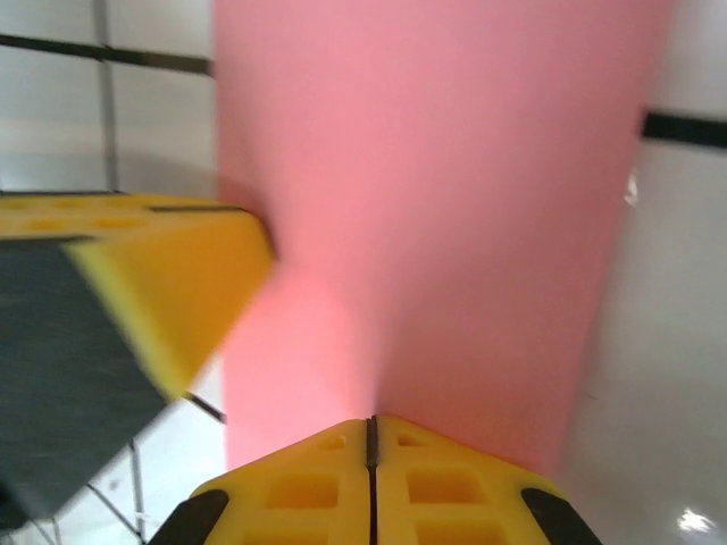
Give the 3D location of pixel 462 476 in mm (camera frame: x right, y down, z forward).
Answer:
(16, 31, 70)

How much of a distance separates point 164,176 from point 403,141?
0.078m

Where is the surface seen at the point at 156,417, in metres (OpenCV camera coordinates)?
(-0.040, 0.027, 0.087)

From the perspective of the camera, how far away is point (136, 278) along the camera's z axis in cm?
7.7

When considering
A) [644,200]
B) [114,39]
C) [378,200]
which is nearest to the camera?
[644,200]

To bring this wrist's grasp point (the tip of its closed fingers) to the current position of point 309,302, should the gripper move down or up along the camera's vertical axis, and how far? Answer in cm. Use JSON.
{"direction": "up", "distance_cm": 2.8}

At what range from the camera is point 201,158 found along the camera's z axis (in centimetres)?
11.5

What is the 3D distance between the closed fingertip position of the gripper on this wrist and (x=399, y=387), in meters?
0.013

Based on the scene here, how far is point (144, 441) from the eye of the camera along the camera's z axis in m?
0.176

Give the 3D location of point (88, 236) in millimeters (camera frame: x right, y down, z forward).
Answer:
(-47, -7, 77)

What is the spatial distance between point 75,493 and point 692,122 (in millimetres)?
120

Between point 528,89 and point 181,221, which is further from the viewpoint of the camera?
point 181,221

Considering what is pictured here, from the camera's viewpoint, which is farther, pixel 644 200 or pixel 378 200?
pixel 378 200

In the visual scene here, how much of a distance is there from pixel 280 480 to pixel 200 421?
0.296 feet

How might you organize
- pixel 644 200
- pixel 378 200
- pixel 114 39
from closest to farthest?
pixel 644 200 → pixel 378 200 → pixel 114 39

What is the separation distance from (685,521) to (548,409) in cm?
2.5

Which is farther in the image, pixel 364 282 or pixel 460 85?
pixel 364 282

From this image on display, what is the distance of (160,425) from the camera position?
0.165 meters

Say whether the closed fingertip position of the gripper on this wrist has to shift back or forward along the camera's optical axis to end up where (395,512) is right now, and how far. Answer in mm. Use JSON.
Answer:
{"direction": "back", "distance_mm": 34}

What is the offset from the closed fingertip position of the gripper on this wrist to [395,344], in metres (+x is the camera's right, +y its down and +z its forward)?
(0.005, -0.020, 0.002)

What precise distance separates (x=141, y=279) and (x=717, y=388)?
92 millimetres

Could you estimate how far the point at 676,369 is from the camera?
6.6 centimetres

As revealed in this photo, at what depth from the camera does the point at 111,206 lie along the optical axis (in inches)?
3.95

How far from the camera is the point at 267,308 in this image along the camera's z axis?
0.377 feet

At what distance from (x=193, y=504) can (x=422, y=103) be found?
72 millimetres

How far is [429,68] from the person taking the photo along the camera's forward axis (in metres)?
0.076

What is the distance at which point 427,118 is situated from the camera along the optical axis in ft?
0.257
